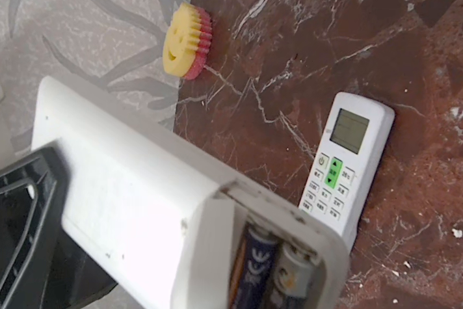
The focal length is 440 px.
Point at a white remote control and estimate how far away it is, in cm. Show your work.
Position in the image: (359, 121)
Opposite edges: (314, 159), (373, 178)
Size in the image = √((373 - 314)² + (178 - 159)²) = 62 px
True size ≈ 5.2 cm
Distance = focal length × true size / size in the image = 440 × 5.2 / 62 = 36.9 cm
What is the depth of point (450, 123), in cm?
29.1
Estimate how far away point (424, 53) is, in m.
0.320
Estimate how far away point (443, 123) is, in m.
0.296
